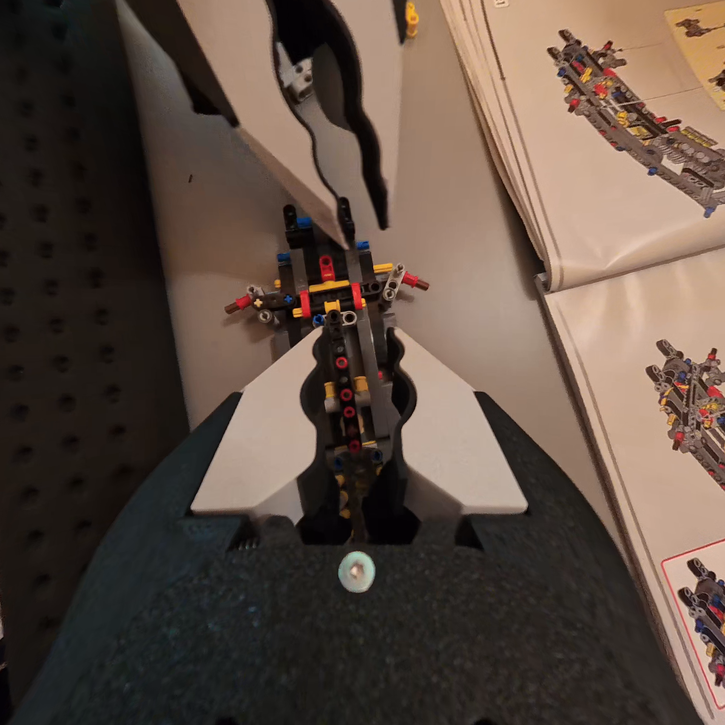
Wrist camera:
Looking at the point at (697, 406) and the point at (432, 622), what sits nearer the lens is the point at (432, 622).
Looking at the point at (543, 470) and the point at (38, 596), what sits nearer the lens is the point at (543, 470).
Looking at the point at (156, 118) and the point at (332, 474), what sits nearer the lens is the point at (332, 474).
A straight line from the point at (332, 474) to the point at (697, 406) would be 221 mm long.
